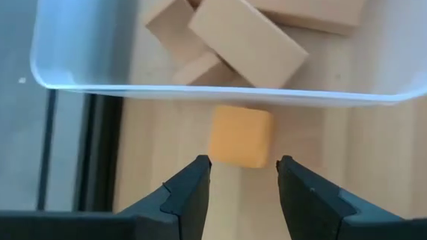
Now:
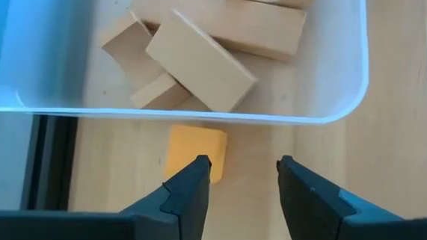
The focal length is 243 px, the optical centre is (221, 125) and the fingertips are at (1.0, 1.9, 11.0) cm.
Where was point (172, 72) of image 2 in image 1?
[216, 49]
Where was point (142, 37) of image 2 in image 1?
[185, 14]
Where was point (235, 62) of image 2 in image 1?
[285, 35]
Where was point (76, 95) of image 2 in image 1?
[122, 73]
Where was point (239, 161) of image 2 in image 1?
[287, 146]
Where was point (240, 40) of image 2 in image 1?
[290, 12]
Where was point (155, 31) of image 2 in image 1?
[197, 6]
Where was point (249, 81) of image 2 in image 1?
[301, 55]
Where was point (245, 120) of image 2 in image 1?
[294, 97]
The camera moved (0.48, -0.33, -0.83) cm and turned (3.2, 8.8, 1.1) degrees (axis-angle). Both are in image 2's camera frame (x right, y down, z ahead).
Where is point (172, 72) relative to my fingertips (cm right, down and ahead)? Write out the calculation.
Same point in image 1: (216, 49)
Lens distortion: small
With the camera's turn undone = (216, 49) rotated by (-3.2, -8.8, -1.1) degrees = (177, 63)
Shift in y = 63 - 72 = -9 px, too small to triangulate
Depth: about 14.1 cm
Right of the camera = (x - centre x) * depth / focal length = (172 - 221) * 14.1 / 243 = -2.8 cm
Down from the camera = (y - centre y) * depth / focal length = (72 - 125) * 14.1 / 243 = -3.1 cm
Offset = (right, down, depth) - fingertips = (-2.8, -3.1, 14.1) - (1.0, 1.9, 11.0) = (-3.8, -5.0, 3.1) cm
Between the fingers? no
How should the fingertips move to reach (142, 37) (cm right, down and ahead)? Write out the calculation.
Same point in image 1: (185, 14)
Lens distortion: small
With the camera's turn undone = (185, 14) rotated by (-3.2, -8.8, -1.1) degrees = (145, 27)
Shift in y = 27 - 37 = -10 px
Pixels from centre = 27 - 125 = -98 px
Depth = (focal length * move down - pixels from centre * move ahead) / shift = (243 * (-0.33) - (-98) * (-0.83)) / (-10) = (-80.19 - 81.34) / (-10) = -161.53 / (-10) = 16.2 cm
Right of the camera = (x - centre x) * depth / focal length = (142 - 221) * 16.2 / 243 = -5.3 cm
Down from the camera = (y - centre y) * depth / focal length = (37 - 125) * 16.2 / 243 = -5.9 cm
Offset = (right, down, depth) - fingertips = (-5.3, -5.9, 16.2) - (1.0, 1.9, 11.0) = (-6.3, -7.8, 5.2) cm
Between the fingers? no
